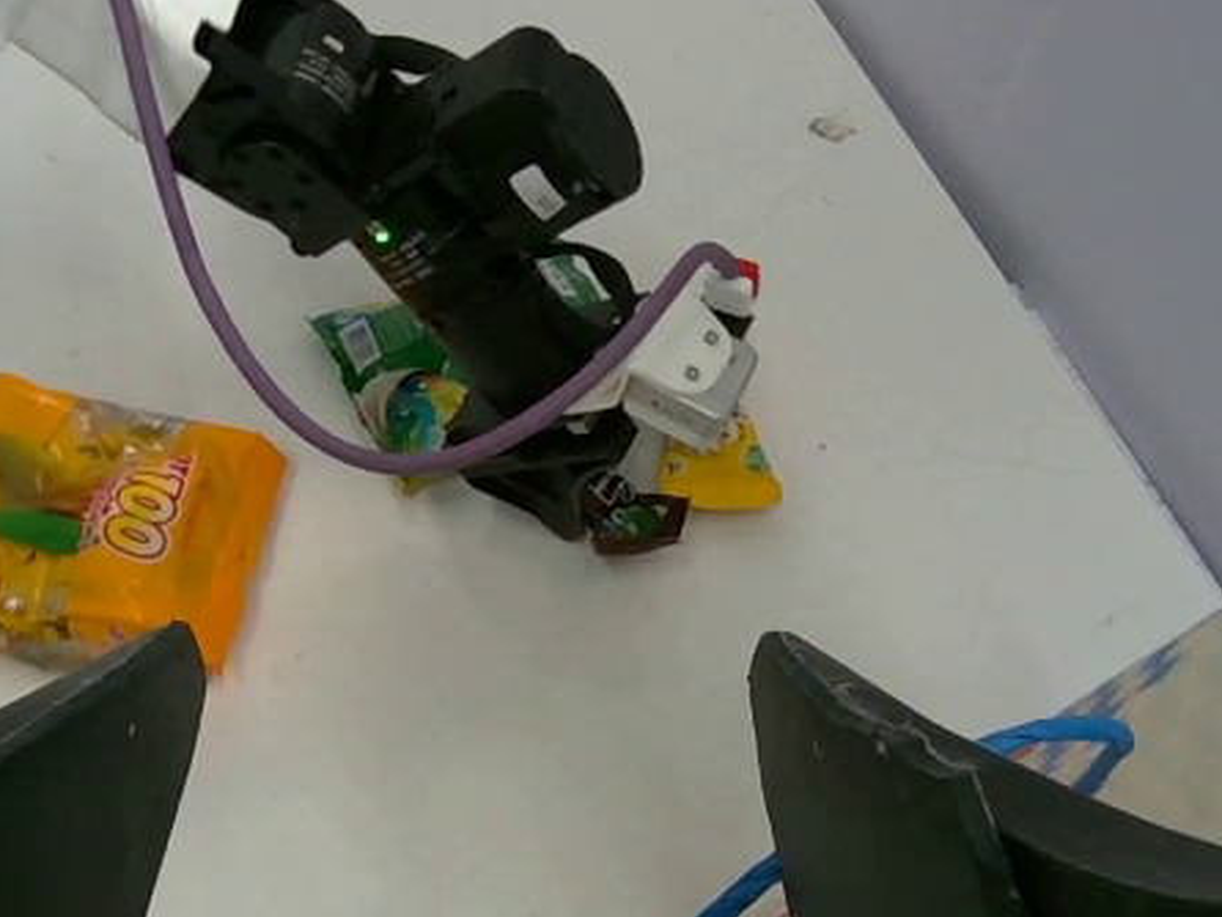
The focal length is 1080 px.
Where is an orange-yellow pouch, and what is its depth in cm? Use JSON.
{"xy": [70, 523], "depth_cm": 48.5}
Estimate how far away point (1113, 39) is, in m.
0.565
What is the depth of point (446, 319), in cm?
43.0
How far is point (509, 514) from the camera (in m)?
0.581
